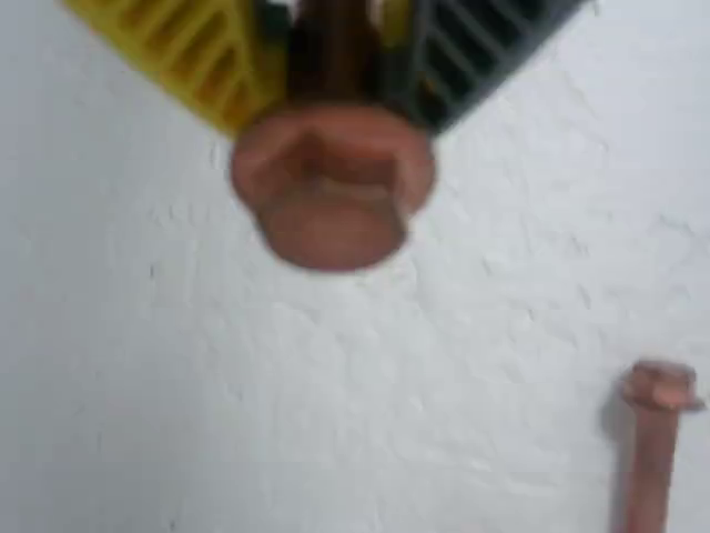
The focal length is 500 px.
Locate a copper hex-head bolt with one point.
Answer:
(333, 194)

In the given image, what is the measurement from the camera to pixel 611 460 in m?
0.26

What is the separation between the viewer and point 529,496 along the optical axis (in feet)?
0.85
